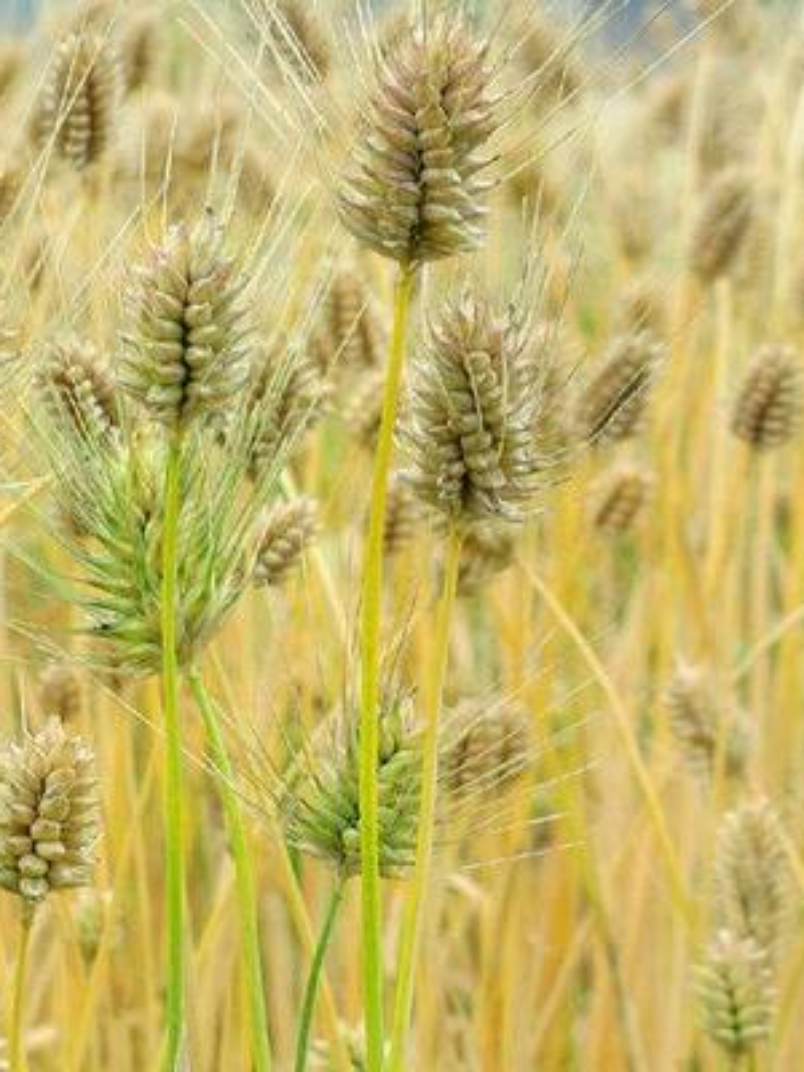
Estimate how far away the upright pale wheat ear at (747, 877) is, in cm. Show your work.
Edges: (760, 799), (760, 948)
Actual span ~ 3.6 cm
Apparent span = 948 - 799 = 149 px
Focal length ~ 7100 px
Depth = focal length * actual span / apparent span = 7100 * 3.6 / 149 = 171.5 cm
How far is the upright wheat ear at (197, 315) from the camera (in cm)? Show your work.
Edges: (211, 227), (167, 428)
Actual span ~ 4.2 cm
Apparent span = sqrt((211 - 167)**2 + (428 - 227)**2) = 206 px
Depth = focal length * actual span / apparent span = 7100 * 4.2 / 206 = 144.8 cm
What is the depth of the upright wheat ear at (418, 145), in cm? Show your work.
Edges: (461, 23), (397, 262)
Actual span ~ 5.0 cm
Apparent span = sqrt((461 - 397)**2 + (262 - 23)**2) = 247 px
Depth = focal length * actual span / apparent span = 7100 * 5.0 / 247 = 143.7 cm
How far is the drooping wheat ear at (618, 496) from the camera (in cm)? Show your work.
Edges: (638, 466), (604, 535)
Actual span ~ 2.1 cm
Apparent span = sqrt((638 - 604)**2 + (535 - 466)**2) = 77 px
Depth = focal length * actual span / apparent span = 7100 * 2.1 / 77 = 193.6 cm
